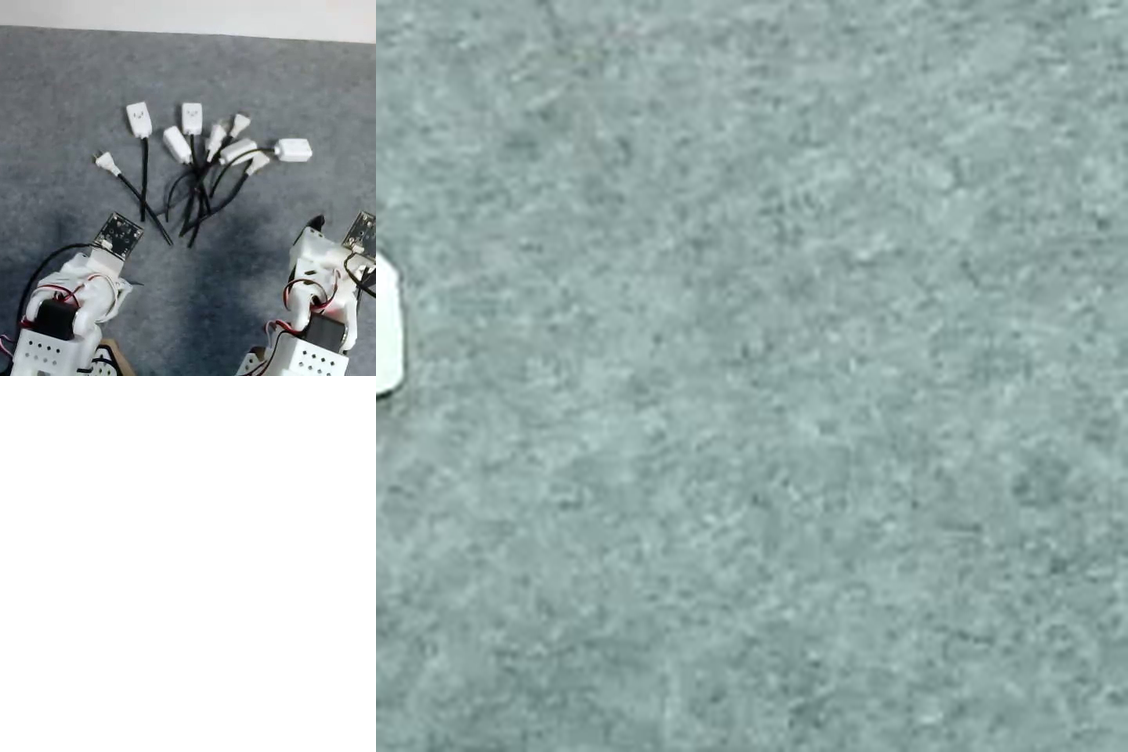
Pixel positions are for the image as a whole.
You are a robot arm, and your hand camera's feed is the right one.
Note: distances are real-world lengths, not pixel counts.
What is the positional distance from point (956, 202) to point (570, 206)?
5.7 cm

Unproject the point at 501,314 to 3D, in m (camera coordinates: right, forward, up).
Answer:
(-0.036, 0.251, 0.009)

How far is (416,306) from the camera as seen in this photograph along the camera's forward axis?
0.25 meters

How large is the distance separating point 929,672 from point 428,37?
0.484 feet

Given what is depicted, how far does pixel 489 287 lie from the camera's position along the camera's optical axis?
0.26 meters

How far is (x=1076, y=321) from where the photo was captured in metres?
0.24

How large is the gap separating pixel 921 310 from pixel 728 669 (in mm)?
63

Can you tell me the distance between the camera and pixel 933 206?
259 millimetres

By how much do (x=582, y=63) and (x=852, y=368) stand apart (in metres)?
0.08

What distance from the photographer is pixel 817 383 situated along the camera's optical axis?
23.8 cm

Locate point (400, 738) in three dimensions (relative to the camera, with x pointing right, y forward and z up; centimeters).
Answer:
(-4.2, 20.6, -4.4)

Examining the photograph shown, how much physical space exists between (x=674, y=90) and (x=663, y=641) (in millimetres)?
103

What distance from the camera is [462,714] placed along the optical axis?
0.680 ft

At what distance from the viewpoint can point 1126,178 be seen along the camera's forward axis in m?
0.26

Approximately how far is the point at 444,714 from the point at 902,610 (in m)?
0.06

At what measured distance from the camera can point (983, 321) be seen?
0.798 feet

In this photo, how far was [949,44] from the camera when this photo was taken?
28.2 centimetres

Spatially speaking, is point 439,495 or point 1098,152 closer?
point 439,495

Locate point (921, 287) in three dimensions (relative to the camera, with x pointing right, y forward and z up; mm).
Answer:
(24, 249, 12)
